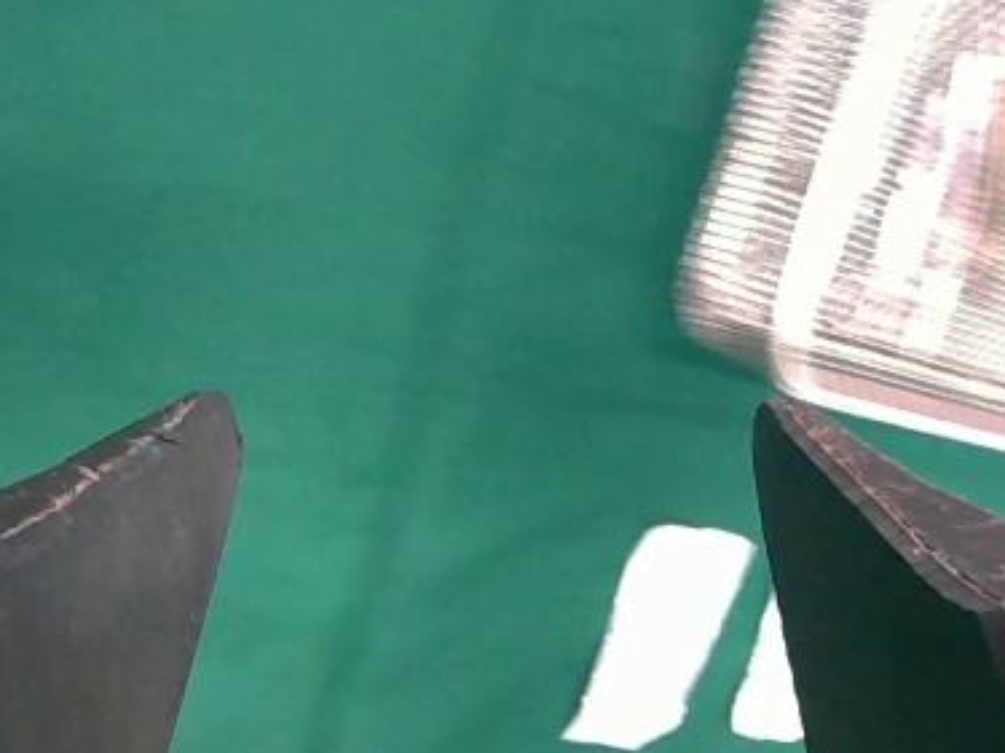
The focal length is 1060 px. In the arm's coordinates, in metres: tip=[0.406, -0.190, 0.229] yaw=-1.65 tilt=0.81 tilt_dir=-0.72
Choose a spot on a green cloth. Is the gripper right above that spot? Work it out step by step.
Green cloth: at (255, 25)
Where the gripper would land: (149, 202)
Offset right in the picture ≈ 0.036 m
Offset up in the picture ≈ 0.053 m
Picture right, in the arm's axes = (cos(yaw), sin(yaw)) = (cos(-1.65), sin(-1.65)) = (-0.079, -0.997)
Picture up, in the arm's axes = (-sin(yaw), cos(yaw)) = (0.997, -0.079)
Move = offset right × picture right + offset up × picture up = 0.036 × (-0.079, -0.997) + 0.053 × (0.997, -0.079) = (0.050, -0.040) m
Target = tip + move = (0.406, -0.190) + (0.050, -0.040) = (0.456, -0.230) m
Length of the move = √(0.050² + (-0.040)²) = 0.064 m
Lined up (within 0.02 m)? 0.064 ≥ 0.02, so no
